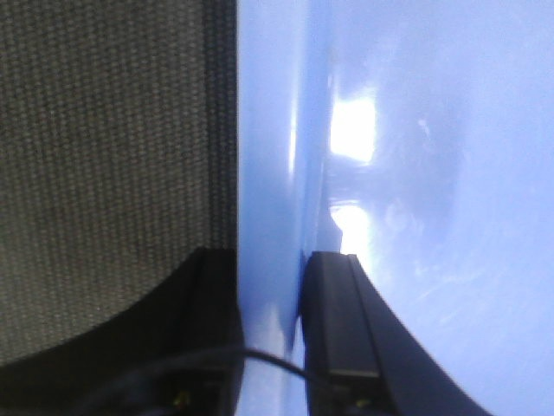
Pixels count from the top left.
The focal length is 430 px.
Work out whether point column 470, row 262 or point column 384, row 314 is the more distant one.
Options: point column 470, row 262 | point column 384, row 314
point column 470, row 262

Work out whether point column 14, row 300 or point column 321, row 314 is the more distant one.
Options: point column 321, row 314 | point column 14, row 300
point column 14, row 300

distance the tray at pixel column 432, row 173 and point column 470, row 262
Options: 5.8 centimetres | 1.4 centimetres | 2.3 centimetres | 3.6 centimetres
3.6 centimetres

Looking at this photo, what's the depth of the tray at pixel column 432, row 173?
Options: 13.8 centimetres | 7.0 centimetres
13.8 centimetres

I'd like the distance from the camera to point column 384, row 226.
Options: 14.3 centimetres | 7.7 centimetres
14.3 centimetres

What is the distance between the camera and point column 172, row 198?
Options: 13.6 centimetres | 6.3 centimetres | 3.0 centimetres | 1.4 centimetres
13.6 centimetres

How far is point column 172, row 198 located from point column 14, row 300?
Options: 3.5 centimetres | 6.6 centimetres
6.6 centimetres

